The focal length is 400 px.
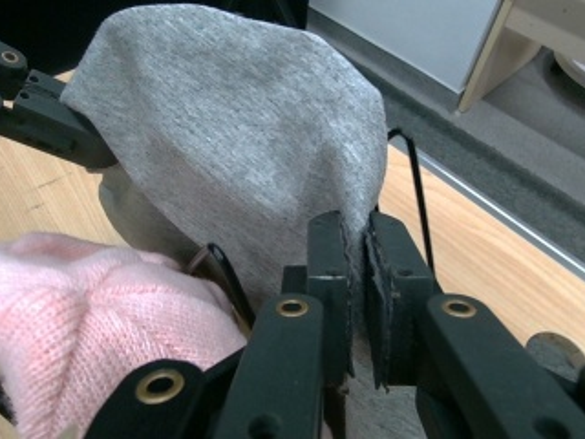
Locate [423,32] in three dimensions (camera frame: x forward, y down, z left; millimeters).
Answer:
(1304, -631, -441)

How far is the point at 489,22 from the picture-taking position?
1.128 m

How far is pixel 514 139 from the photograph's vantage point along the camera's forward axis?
1.299m

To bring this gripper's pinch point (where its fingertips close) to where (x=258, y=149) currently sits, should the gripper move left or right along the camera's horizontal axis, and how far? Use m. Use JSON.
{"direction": "left", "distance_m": 0.027}

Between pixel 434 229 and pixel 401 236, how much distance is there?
27.9 cm

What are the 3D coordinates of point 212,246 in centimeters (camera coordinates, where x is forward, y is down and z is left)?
(11.4, 0.7, 2.2)

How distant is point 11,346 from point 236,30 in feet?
0.333

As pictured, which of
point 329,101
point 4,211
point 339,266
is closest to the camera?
point 339,266

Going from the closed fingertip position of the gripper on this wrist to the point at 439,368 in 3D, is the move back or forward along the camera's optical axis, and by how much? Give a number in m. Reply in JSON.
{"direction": "back", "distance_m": 0.050}

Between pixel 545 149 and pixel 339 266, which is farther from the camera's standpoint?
pixel 545 149

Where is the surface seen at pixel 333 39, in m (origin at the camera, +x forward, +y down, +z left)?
(1.618, -0.740, -0.171)

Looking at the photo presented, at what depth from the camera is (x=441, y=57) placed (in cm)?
130.5

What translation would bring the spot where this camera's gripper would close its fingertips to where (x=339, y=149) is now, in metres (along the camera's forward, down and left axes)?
(-0.006, -0.025, 0.004)

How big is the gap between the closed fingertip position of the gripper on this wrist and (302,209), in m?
0.020

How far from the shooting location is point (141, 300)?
0.104 meters

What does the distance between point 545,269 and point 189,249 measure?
30.7cm

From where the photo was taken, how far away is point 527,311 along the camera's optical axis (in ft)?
0.996

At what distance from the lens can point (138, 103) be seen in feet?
0.478

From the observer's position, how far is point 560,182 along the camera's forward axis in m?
1.186

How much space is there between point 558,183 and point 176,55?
4.487 ft

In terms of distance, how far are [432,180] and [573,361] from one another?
19.2 cm

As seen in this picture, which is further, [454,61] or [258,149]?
[454,61]

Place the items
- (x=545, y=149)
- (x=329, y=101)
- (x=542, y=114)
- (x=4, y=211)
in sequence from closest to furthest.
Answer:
(x=329, y=101) → (x=4, y=211) → (x=545, y=149) → (x=542, y=114)

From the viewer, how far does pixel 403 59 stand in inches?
56.15

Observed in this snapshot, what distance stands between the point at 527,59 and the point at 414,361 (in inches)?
73.01

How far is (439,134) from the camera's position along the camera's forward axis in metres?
1.305

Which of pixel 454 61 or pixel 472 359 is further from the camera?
pixel 454 61
